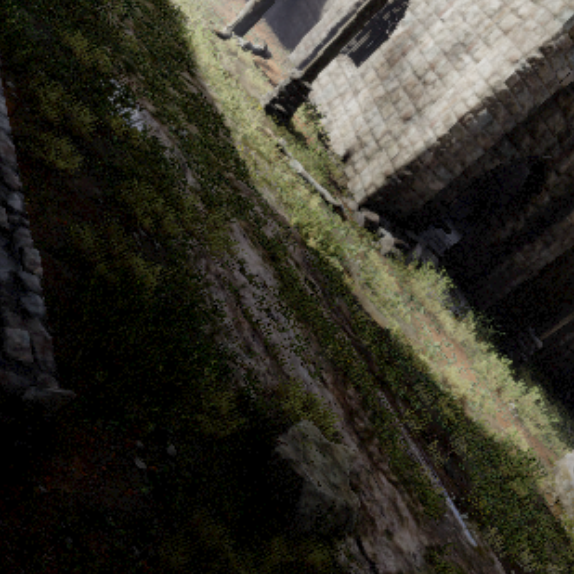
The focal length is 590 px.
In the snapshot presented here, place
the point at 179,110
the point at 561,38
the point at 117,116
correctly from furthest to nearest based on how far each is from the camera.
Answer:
1. the point at 561,38
2. the point at 179,110
3. the point at 117,116

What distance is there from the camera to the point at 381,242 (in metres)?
14.9

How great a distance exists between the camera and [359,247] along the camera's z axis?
13656 millimetres

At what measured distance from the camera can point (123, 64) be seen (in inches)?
412

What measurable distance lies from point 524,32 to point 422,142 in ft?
11.2

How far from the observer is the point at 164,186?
8651 mm

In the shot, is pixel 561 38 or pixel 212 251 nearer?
pixel 212 251

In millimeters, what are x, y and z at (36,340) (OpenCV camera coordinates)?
(-1623, 386, 4190)

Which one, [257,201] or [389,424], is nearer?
[389,424]

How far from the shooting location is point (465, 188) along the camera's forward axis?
16.5 meters

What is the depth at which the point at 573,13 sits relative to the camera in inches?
525

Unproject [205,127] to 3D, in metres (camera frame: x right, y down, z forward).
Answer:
(-1.39, -2.82, 11.57)

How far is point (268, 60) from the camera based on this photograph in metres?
20.5

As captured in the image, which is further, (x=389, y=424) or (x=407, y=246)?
(x=407, y=246)

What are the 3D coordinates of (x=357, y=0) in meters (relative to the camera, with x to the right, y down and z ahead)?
(2.64, -9.82, 21.94)

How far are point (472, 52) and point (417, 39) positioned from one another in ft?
9.49

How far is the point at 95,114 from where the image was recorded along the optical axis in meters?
8.97

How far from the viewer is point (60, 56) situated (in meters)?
9.33

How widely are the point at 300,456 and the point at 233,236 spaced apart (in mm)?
3978

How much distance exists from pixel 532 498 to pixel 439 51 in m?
12.6

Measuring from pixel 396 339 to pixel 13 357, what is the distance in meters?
8.14

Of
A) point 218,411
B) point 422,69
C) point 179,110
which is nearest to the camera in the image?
point 218,411

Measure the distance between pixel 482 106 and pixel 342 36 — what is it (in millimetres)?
3689
